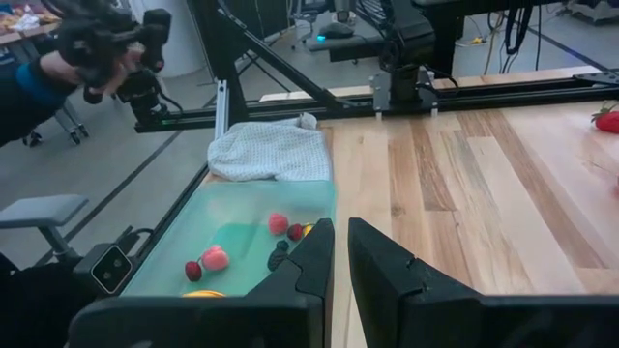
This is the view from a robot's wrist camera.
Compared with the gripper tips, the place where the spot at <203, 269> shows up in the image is lower.
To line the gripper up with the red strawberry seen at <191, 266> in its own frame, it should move 15 centimetres to the left and 17 centimetres down.
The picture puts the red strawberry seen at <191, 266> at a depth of 37 centimetres.
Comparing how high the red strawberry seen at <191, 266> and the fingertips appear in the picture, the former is lower.
